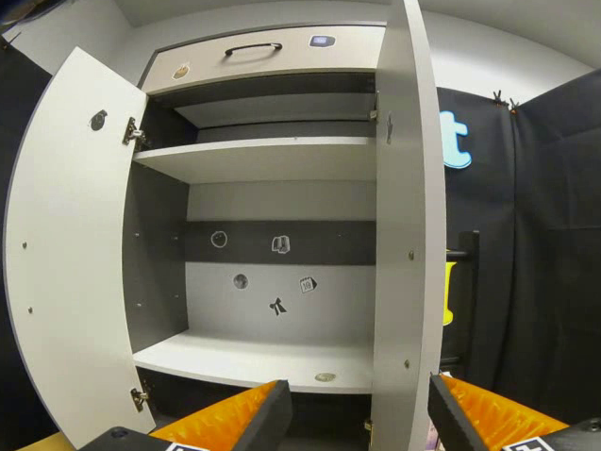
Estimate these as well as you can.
i need the depth for the drawer at 261,56
Measure in inches.
19.5 inches
At which pixel can you see any shelves, and how far away, in inches?
258,362, 21.1 inches
